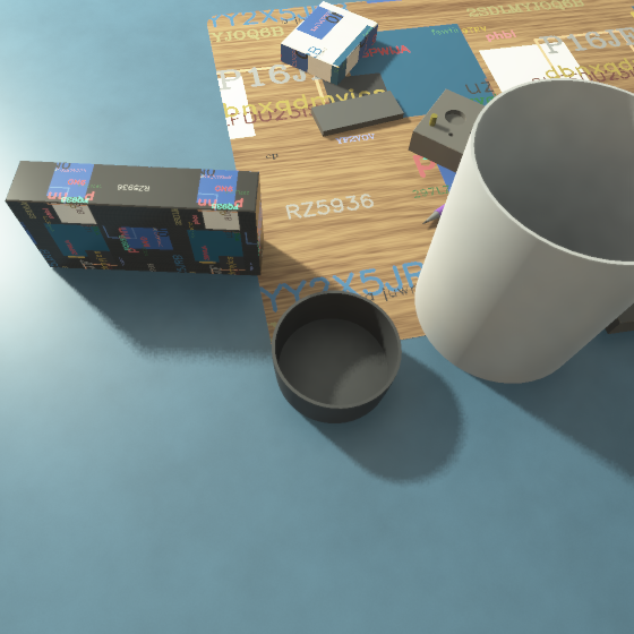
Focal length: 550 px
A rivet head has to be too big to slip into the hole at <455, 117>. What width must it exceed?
19 mm

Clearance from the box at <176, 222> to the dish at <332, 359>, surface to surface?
52 mm

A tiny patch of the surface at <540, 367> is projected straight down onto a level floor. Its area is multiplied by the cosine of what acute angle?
89°

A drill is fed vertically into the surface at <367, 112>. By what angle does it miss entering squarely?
0°

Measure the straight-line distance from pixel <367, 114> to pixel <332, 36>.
98 mm

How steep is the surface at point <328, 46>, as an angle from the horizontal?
0°

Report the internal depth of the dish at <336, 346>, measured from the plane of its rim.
34 mm

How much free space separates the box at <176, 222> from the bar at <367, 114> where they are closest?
127 mm

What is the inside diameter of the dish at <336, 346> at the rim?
81 mm

